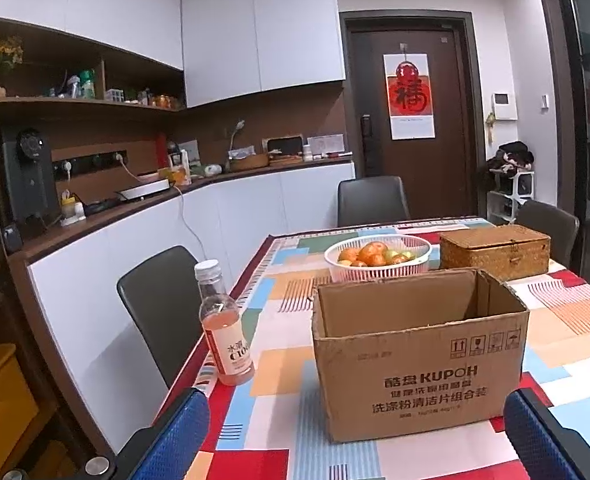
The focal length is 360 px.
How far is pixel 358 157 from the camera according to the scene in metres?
2.42

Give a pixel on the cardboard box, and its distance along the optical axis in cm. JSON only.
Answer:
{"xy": [419, 353], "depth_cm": 32.2}

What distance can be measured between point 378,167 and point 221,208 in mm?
1172

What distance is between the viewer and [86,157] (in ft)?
5.09

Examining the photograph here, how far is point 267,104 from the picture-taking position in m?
2.35

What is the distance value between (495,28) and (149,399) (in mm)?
3054

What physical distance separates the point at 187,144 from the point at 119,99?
2.599ft

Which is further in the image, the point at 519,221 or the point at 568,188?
the point at 568,188

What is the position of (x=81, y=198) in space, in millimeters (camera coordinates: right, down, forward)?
(-1043, -233, 1511)

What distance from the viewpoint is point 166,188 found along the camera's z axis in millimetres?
1619

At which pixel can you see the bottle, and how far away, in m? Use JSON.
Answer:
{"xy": [224, 327], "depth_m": 0.504}

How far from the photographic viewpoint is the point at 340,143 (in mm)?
2345

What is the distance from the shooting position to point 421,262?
2.332 feet

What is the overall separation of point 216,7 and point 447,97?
68.97 inches

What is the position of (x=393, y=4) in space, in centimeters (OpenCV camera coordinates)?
(60.3, -171.2, 209.2)

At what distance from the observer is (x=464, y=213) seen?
2.57m

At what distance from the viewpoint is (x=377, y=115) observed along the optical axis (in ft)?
8.09
